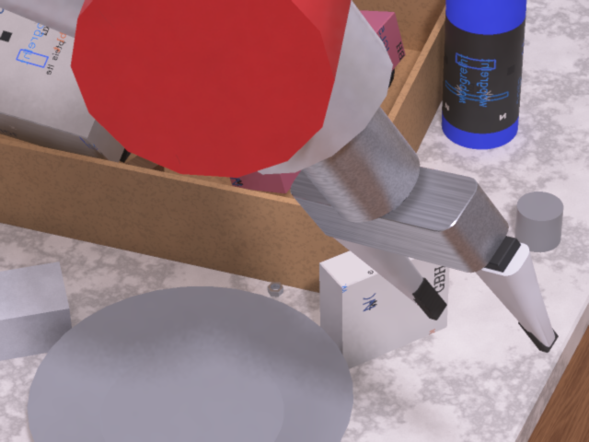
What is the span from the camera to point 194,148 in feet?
2.57

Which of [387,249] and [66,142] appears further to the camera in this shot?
[66,142]

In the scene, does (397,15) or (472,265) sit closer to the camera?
(472,265)

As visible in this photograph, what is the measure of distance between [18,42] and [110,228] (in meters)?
0.14

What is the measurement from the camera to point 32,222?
1.39 metres

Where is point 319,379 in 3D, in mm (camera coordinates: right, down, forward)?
(16, 103, 1255)

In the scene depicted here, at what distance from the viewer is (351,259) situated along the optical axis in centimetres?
125.2

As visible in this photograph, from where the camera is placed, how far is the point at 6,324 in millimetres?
1276

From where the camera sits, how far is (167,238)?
1.36m

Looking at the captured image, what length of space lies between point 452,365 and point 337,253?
109mm

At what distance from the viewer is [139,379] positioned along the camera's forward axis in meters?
1.27

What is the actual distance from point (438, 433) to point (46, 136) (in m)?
0.35

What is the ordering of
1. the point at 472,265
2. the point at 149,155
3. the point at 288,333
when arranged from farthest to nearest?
the point at 288,333 > the point at 472,265 > the point at 149,155

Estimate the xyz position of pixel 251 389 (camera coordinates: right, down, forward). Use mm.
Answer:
(-28, 110, 1263)

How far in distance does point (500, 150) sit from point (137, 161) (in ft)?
0.89

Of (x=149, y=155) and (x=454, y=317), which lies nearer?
(x=149, y=155)

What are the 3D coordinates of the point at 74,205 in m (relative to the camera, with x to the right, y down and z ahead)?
(-0.155, -0.011, 1.368)

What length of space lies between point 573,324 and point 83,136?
0.35 meters

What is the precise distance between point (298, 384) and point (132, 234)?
0.608ft

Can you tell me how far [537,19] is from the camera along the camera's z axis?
62.63 inches

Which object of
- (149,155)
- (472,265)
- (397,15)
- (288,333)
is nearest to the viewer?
(149,155)

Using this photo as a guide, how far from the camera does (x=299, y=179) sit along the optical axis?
3.006ft

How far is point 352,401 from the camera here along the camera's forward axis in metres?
1.23
